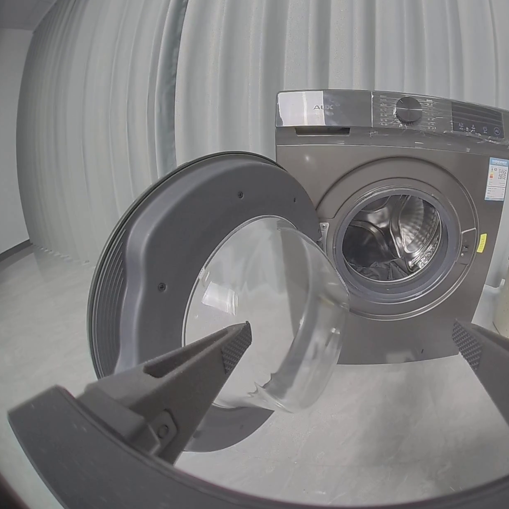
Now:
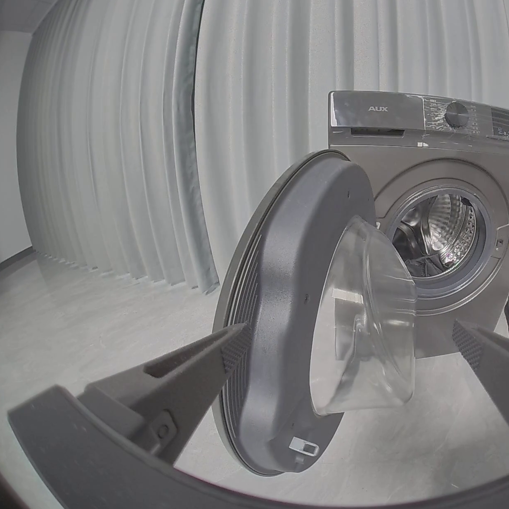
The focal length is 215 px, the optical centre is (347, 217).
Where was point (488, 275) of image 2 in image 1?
[452, 282]
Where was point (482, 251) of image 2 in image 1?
[445, 257]
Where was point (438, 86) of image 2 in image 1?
[416, 84]
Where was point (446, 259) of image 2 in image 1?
[413, 263]
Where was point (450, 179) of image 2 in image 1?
[404, 178]
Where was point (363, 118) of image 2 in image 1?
[308, 116]
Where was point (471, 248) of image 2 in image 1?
[436, 253]
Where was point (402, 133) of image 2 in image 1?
[348, 131]
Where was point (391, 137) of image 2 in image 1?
[337, 135]
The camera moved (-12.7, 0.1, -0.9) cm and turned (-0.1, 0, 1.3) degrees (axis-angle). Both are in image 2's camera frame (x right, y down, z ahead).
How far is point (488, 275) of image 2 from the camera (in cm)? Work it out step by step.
Same point in image 1: (452, 282)
Lens distortion: too large to triangulate
Estimated depth ~ 58.3 cm
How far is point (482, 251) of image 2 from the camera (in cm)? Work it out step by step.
Same point in image 1: (445, 257)
Lens distortion: too large to triangulate
Estimated depth ~ 56.2 cm
